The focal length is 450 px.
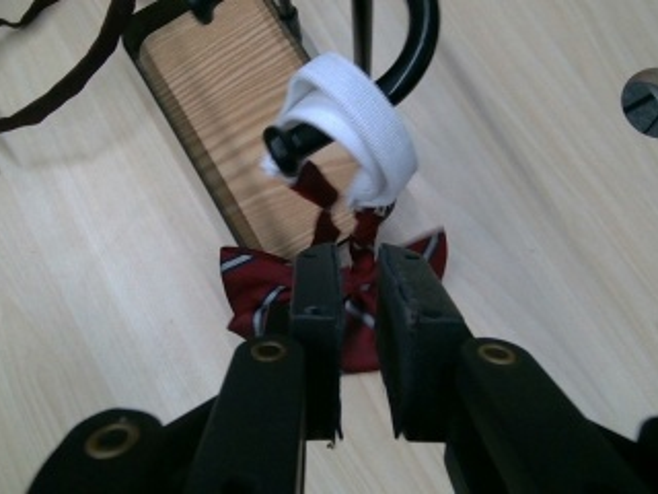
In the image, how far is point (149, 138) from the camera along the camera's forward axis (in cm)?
30.5

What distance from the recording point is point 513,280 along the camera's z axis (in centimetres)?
29.4

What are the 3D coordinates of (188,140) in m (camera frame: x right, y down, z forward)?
(-0.095, -0.071, 0.296)

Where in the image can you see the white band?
[350,114]

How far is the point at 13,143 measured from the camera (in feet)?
0.998

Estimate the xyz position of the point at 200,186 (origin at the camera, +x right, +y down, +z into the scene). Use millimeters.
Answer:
(-88, -41, 301)

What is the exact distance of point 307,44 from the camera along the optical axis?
31.4cm

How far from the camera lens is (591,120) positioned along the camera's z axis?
1.007 ft

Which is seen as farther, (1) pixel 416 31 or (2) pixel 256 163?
(2) pixel 256 163

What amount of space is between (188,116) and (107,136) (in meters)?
0.061

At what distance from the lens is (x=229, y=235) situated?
0.297 metres

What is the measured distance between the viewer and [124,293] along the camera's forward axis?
0.960ft

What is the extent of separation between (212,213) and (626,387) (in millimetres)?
287

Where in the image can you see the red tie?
(251, 287)

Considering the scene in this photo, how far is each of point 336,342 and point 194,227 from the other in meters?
0.242

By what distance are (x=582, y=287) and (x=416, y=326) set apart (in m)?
0.265

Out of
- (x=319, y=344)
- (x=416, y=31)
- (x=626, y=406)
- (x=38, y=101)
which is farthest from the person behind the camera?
(x=626, y=406)

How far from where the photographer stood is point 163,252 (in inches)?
11.64

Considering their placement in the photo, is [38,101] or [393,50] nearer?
[38,101]
